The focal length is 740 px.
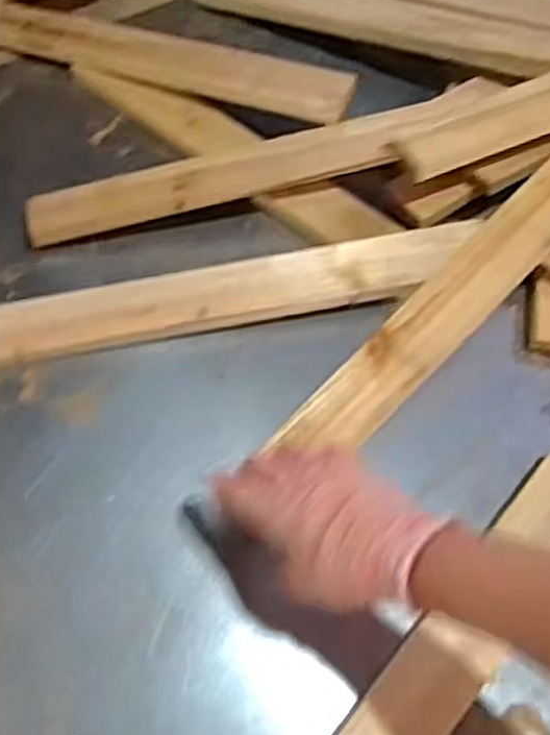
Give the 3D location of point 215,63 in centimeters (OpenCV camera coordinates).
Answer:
(-7.3, -34.9, 86.5)

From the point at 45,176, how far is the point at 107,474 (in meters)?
0.379

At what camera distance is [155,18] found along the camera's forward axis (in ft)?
3.239

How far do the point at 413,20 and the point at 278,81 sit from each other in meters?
0.185

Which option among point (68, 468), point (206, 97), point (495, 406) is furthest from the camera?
point (206, 97)

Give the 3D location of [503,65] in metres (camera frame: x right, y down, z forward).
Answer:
(0.240, -0.325, 0.863)

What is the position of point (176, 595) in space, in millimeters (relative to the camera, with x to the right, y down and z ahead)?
(-83, 192, 607)

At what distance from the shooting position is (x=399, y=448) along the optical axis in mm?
694

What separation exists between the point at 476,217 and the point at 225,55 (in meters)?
0.338

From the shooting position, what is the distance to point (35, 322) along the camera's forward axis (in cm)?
68.8

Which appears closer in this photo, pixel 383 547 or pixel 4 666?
pixel 383 547

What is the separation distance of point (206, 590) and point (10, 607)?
0.164m

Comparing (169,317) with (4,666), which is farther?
(169,317)

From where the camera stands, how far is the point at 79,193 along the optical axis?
0.768 meters

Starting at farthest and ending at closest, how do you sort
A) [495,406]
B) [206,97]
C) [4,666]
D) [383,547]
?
[206,97] > [495,406] > [4,666] > [383,547]

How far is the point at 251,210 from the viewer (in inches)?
31.99

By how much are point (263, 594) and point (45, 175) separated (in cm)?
52.7

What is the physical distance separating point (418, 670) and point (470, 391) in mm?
271

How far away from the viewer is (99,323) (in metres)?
0.697

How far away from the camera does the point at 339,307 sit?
743 millimetres

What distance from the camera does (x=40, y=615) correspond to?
1.912ft

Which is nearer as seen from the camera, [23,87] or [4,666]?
[4,666]

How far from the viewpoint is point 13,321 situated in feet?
2.246
